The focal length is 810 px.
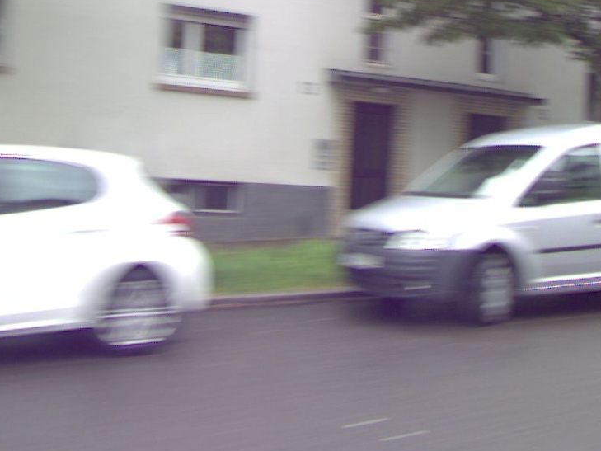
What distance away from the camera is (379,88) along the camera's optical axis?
45.8 feet

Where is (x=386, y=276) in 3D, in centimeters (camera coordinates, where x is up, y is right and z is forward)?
(-44, 77, 756)

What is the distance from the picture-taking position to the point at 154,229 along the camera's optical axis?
19.6 ft

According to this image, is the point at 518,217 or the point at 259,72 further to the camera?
the point at 259,72

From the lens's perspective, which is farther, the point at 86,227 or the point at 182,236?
the point at 182,236

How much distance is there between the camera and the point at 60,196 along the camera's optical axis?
5731mm

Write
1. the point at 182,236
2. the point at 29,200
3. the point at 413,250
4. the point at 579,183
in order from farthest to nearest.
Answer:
the point at 579,183 > the point at 413,250 > the point at 182,236 > the point at 29,200

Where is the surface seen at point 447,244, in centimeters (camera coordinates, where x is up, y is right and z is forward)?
(-15, 127, 724)

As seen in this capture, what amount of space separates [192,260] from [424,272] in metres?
2.15

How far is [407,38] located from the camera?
14.2m

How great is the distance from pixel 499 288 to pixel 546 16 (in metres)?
5.12

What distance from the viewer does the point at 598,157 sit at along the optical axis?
26.3 ft

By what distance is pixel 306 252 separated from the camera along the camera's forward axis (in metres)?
9.82

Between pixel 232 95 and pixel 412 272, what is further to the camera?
pixel 232 95

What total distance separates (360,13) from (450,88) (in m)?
2.15

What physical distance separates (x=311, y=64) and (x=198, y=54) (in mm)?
1928

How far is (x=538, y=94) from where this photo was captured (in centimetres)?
1503

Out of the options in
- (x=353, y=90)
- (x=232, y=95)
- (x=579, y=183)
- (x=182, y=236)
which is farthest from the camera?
(x=353, y=90)

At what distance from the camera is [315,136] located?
13.5m

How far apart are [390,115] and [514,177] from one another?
6806 millimetres

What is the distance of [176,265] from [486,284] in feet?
9.52

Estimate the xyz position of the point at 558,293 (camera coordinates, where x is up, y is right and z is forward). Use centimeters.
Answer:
(-66, 266, 868)

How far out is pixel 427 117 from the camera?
14.5 meters
